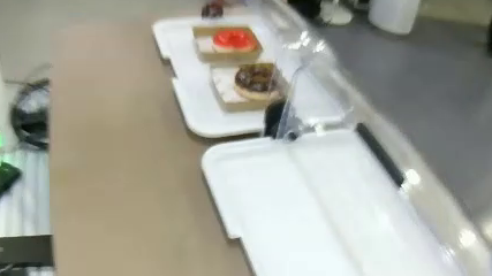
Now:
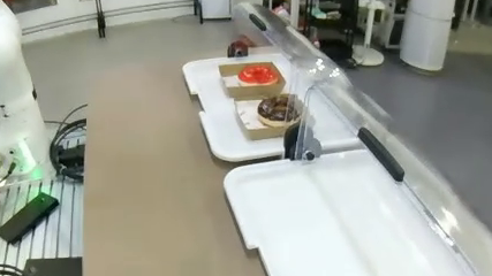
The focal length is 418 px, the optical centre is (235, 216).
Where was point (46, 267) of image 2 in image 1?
[13, 246]
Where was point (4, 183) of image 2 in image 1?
out of view
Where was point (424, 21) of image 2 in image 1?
out of view
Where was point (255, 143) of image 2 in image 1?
[231, 116]
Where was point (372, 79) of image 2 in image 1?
[340, 40]
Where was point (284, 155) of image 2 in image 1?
[263, 133]
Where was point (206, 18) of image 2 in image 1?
out of view
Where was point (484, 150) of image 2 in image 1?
[450, 118]
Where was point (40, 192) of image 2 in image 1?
[3, 162]
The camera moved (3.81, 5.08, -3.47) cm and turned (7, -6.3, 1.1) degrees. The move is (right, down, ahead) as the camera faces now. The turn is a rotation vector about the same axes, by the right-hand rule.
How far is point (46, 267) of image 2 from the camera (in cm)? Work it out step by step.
Same point in image 1: (13, 246)
Lens distortion: too large to triangulate
Depth by eye ≈ 74.9 cm
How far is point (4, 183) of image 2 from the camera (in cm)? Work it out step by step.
Same point in image 1: out of view, so can't triangulate
Depth by eye ≈ 93.3 cm
